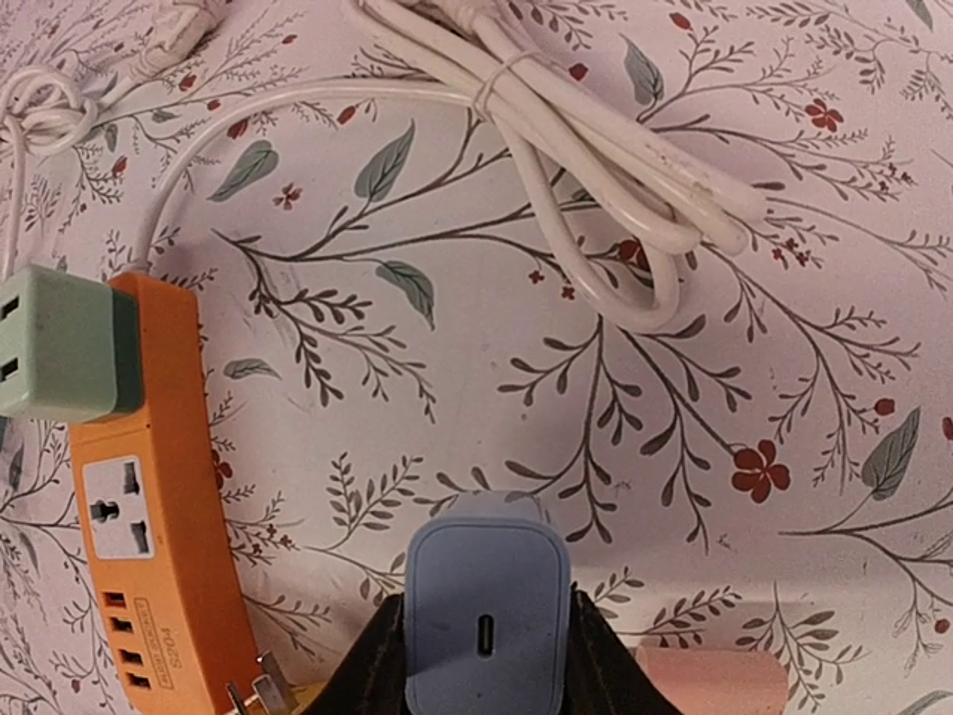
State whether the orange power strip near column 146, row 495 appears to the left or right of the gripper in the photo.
left
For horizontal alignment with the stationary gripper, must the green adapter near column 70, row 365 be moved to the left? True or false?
false
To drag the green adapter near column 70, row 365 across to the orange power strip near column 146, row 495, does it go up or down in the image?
down
